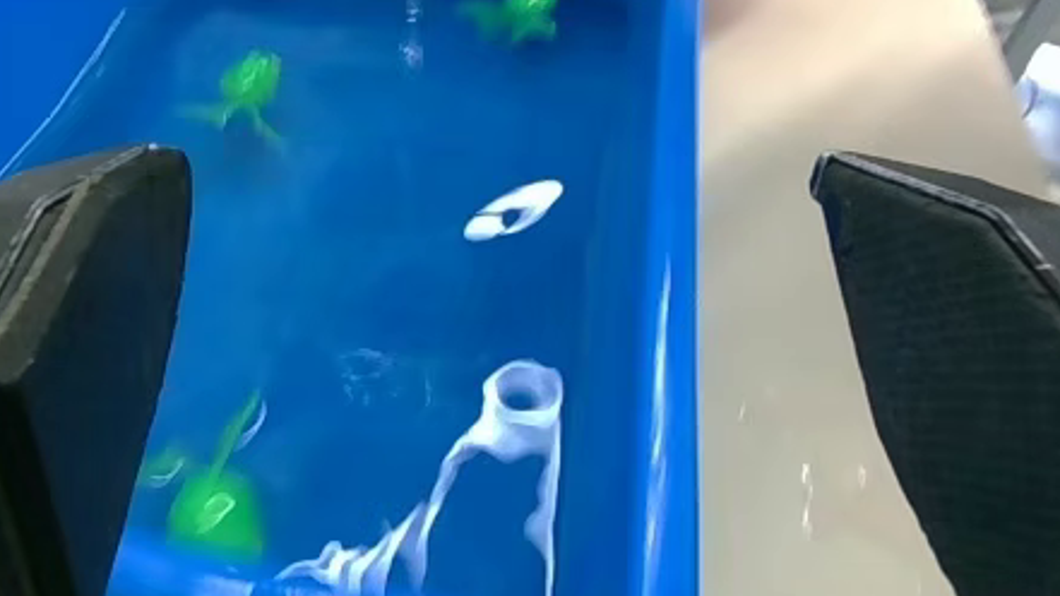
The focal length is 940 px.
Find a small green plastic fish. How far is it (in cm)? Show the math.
Pixel: (522, 15)
Opposite edges: (473, 19), (556, 6)
Apparent span = sqrt((556 - 473)**2 + (19 - 6)**2) = 84 px
True span ~ 2.9 cm
Distance from the camera = focal length * true span / apparent span = 940 * 2.9 / 84 = 32.5 cm
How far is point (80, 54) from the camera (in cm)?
28.2
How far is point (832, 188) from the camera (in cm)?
9.6
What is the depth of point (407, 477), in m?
0.204
